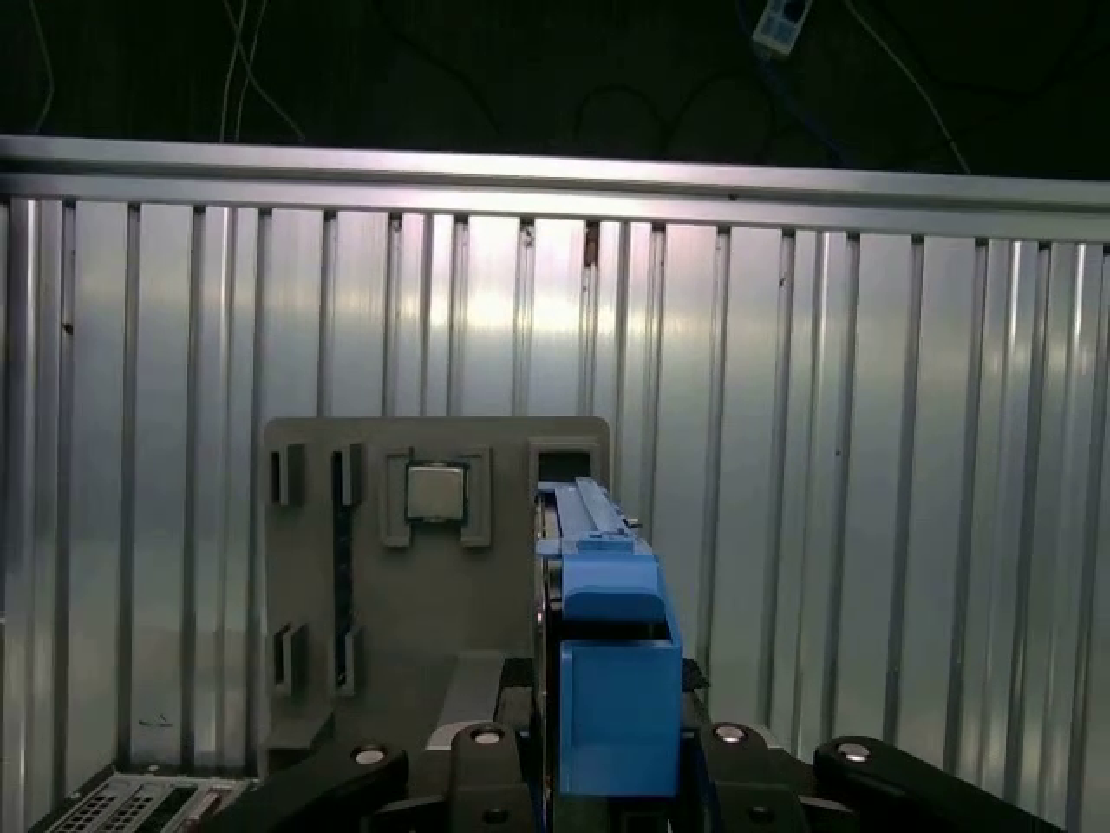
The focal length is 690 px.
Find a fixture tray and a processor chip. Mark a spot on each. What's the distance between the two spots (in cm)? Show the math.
Fixture tray: pixel (436, 627), depth: about 41.7 cm
Processor chip: pixel (436, 495), depth: about 40.1 cm
Gap in the image plane: about 8.2 cm
Depth gap = 41.7 - 40.1 = 1.6 cm
Straight-line distance = sqrt(gap in the image plane^2 + depth gap^2) = sqrt(8.2^2 + 1.6^2) = 8.4 cm
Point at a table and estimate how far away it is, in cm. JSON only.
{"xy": [868, 523], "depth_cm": 42.6}
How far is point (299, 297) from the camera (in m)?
0.420
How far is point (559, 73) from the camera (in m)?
1.219
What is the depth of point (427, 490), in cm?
40.1
